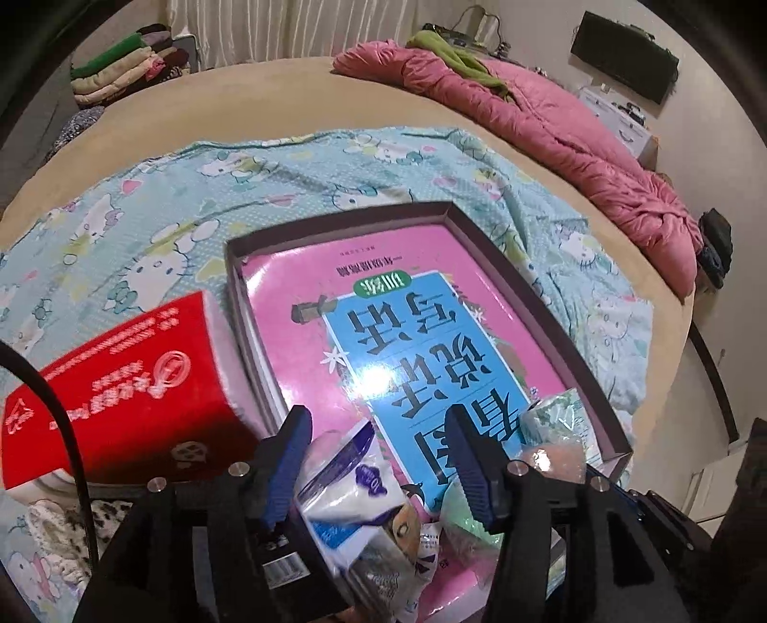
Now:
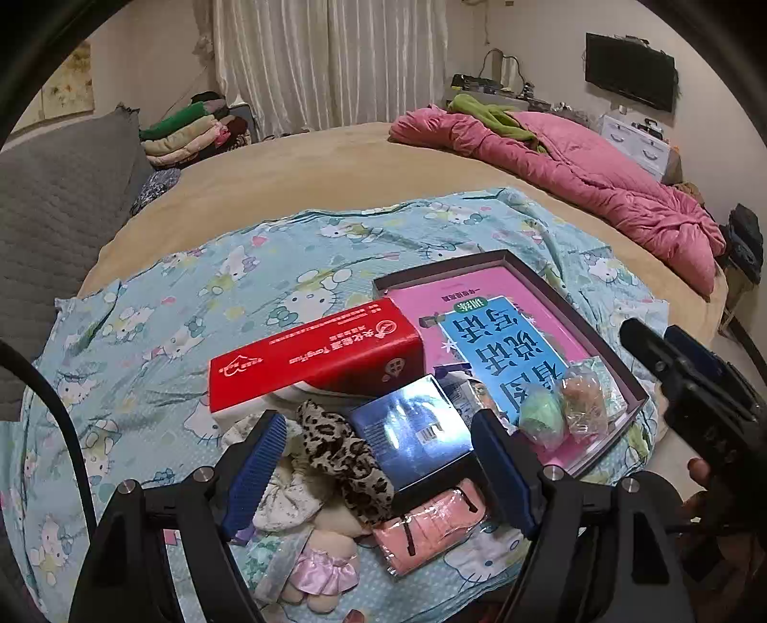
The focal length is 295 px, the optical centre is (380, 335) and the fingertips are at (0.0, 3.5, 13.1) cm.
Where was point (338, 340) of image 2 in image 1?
[102, 390]
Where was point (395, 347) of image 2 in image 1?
[175, 423]
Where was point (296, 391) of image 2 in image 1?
[58, 482]
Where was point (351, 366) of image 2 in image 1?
[105, 456]
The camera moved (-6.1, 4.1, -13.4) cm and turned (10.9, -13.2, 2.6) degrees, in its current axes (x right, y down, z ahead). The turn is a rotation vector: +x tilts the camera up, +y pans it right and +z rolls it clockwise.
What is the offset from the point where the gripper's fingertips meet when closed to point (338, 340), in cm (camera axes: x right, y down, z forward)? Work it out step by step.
In image 1: (102, 390)
Lens distortion: too large to triangulate
Depth ≈ 23.2 cm
Right of the camera = (x − centre x) × depth ÷ focal length = (338 − 380) × 23.2 ÷ 295 = -3.3 cm
Down from the camera = (y − centre y) × depth ÷ focal length = (340 − 335) × 23.2 ÷ 295 = 0.4 cm
From the fingertips = (right, down, depth) − fingertips = (-3.3, 0.4, 23.2) − (0.0, 3.5, 13.1) = (-3.3, -3.1, 10.1) cm
Between the fingers? no
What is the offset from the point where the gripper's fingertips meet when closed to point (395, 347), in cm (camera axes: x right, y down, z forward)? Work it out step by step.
In image 1: (175, 423)
Lens distortion: too large to triangulate
Depth ≈ 22.3 cm
Right of the camera = (x − centre x) × depth ÷ focal length = (395 − 380) × 22.3 ÷ 295 = 1.1 cm
Down from the camera = (y − centre y) × depth ÷ focal length = (347 − 335) × 22.3 ÷ 295 = 0.9 cm
From the fingertips = (right, down, depth) − fingertips = (1.1, 0.9, 22.3) − (0.0, 3.5, 13.1) = (1.1, -2.6, 9.2) cm
Between the fingers? no
